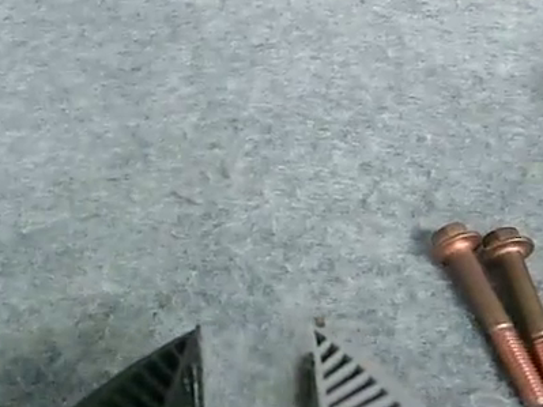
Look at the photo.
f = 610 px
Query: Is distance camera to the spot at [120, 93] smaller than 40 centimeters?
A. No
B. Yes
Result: B
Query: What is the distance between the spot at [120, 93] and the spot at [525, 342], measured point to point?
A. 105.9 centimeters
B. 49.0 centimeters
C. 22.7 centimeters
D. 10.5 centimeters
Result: C
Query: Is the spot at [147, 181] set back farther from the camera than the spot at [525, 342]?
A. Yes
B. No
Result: A
